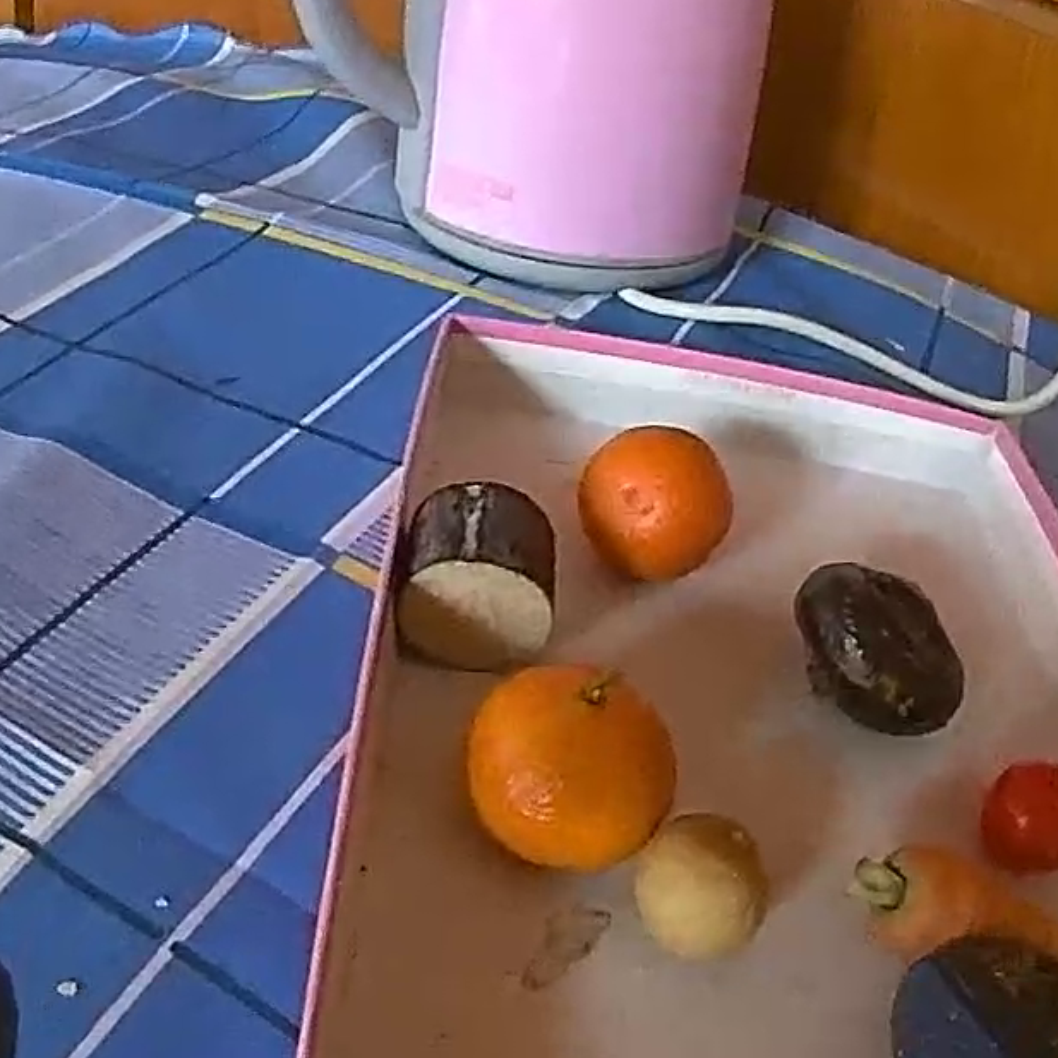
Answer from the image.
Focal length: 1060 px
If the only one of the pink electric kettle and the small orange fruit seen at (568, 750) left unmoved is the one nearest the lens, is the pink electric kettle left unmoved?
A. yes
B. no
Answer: B.
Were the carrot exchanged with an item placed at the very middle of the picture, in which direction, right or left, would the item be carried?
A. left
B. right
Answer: B.
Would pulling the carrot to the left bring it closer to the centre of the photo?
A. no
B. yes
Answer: B.
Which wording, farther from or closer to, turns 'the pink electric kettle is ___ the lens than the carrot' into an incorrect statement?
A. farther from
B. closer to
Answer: B.
